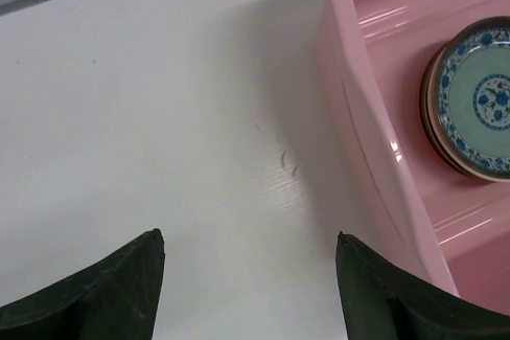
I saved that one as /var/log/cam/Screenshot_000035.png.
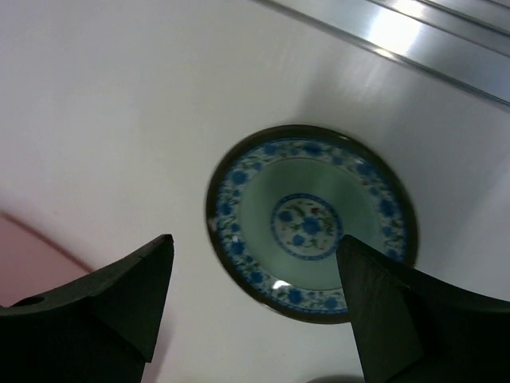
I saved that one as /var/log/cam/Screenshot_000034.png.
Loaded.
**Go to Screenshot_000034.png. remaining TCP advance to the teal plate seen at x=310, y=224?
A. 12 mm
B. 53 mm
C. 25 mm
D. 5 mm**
B

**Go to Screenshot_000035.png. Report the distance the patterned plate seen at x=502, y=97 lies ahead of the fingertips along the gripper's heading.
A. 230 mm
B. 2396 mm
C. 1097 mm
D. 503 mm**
A

